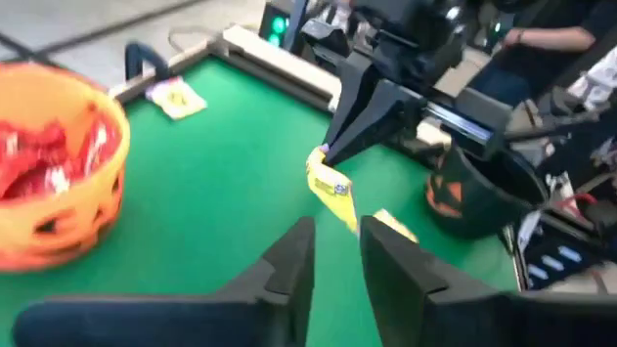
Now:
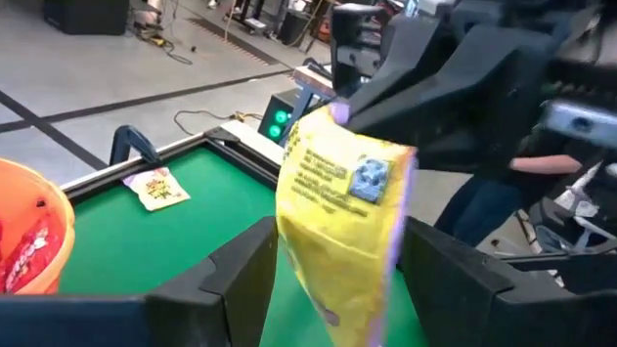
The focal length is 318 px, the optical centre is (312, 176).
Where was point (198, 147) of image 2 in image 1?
[204, 59]
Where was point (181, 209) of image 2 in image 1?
[202, 117]
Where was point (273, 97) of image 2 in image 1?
[267, 4]
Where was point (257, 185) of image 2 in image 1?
[268, 91]
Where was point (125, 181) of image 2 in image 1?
[147, 94]
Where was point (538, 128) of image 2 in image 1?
moved
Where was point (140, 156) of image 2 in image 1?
[154, 70]
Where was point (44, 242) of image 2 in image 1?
[105, 138]
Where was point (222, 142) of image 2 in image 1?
[226, 53]
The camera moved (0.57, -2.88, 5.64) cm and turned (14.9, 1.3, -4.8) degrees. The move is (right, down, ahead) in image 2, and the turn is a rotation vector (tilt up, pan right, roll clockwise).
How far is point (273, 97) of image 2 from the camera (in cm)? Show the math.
Match in image 1: (267, 4)
Lens distortion: small
Corrected for the turn = (267, 4) rotated by (-14.9, -1.3, 4.8) degrees = (274, 96)
Shift in x = 274 − 273 = 1 px, too small to triangulate
Depth ≈ 224.0 cm
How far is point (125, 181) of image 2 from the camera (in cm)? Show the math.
Match in image 1: (147, 94)
Lens distortion: small
Corrected for the turn = (147, 94) rotated by (-14.9, -1.3, 4.8) degrees = (148, 165)
Shift in x = 148 − 125 = 23 px
Pixels from centre = 148 − 312 = -164 px
Depth = (focal length × move right − pixels from centre × move ahead) ÷ shift = (318 × 0.57 − (-164) × 5.64) ÷ 23 = (181.26 − (-924.96)) ÷ 23 = 1106.22 ÷ 23 = 48.1 cm
